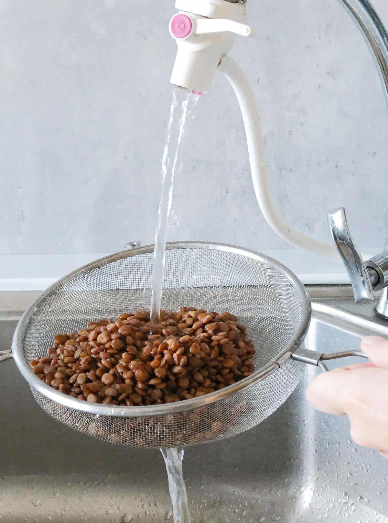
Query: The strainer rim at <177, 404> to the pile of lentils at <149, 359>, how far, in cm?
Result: approximately 8.2 cm
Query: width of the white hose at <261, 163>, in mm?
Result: approximately 11 mm
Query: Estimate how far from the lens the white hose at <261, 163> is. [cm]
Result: approximately 57.7 cm
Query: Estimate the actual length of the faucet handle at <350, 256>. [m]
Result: approximately 0.068 m
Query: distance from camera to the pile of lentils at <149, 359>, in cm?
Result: approximately 58.2 cm
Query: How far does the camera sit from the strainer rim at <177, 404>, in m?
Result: approximately 0.505 m
